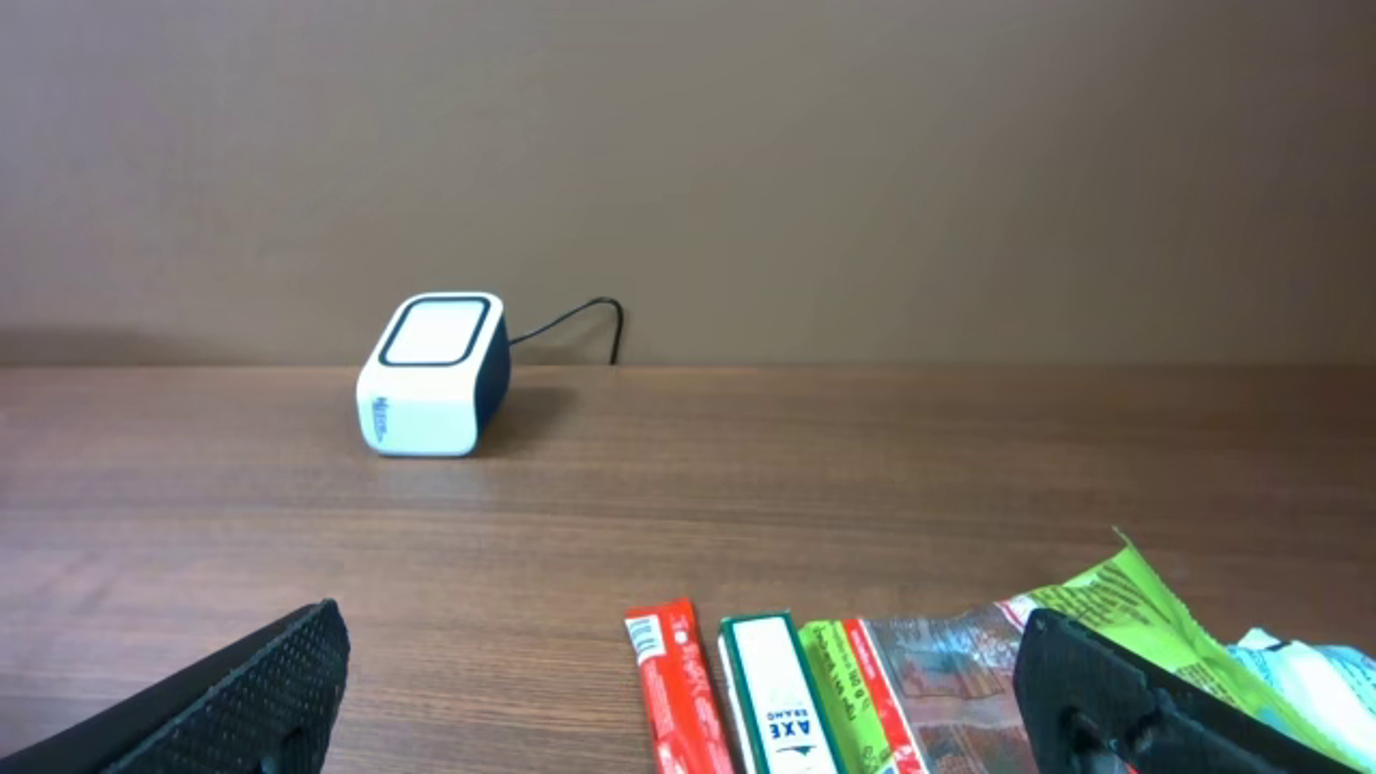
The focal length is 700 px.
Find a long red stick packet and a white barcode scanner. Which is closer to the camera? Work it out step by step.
Long red stick packet: at (661, 626), depth ≈ 33.9 cm
White barcode scanner: at (437, 368), depth ≈ 49.7 cm
Compare the depths: 33.9 < 49.7
Closer: long red stick packet
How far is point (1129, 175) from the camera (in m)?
0.538
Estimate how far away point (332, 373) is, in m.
0.655
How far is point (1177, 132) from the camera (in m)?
0.522
